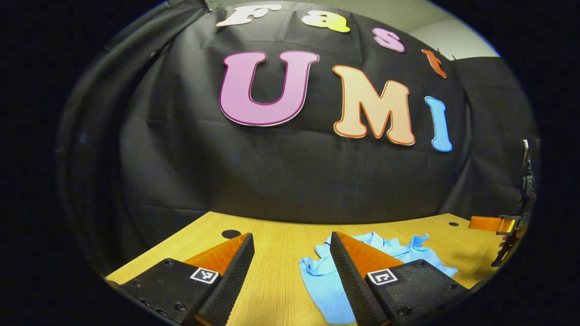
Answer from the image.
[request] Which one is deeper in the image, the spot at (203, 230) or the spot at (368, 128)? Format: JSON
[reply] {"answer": "spot at (368, 128)"}
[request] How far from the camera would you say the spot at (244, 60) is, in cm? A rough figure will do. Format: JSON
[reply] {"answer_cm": 48}
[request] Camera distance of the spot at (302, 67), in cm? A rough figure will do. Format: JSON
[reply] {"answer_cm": 46}
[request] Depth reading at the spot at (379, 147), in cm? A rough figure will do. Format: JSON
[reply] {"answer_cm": 51}
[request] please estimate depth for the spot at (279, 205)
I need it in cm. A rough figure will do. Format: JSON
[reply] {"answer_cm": 54}
